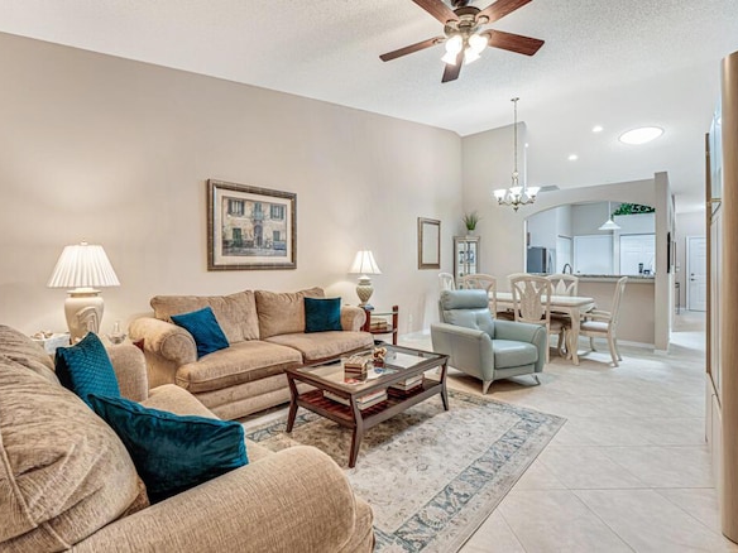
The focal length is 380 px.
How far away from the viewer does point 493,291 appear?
4722 mm

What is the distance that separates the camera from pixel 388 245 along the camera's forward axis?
5.35 m

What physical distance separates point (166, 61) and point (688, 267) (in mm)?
11553

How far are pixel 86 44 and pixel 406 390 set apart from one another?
12.1 ft

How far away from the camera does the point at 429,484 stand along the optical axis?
198cm

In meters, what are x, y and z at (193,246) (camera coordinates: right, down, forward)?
(-1.67, -0.28, 3.53)

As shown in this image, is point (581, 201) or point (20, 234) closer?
point (20, 234)

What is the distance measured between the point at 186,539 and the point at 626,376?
433 centimetres

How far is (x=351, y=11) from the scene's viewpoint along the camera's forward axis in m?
2.96

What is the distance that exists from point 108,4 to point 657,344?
6547mm

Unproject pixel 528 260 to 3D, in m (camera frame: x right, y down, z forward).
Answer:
(3.48, -0.35, 8.33)

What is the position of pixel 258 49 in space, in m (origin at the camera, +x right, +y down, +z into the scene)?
(-1.00, -2.04, 3.35)

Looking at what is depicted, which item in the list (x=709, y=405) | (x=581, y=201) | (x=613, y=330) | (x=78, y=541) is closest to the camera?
(x=78, y=541)

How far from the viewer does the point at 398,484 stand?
1973 millimetres

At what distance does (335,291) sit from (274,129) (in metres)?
1.99

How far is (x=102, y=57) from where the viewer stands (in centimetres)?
305

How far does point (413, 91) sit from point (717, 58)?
3.15m

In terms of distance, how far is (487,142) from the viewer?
20.3 feet

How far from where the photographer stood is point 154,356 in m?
2.72

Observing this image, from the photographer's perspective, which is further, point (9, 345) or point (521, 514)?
point (521, 514)

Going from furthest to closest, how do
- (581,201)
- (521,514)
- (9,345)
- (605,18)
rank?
(581,201)
(605,18)
(521,514)
(9,345)

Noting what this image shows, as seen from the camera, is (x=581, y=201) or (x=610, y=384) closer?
(x=610, y=384)

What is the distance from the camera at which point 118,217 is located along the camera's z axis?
312cm
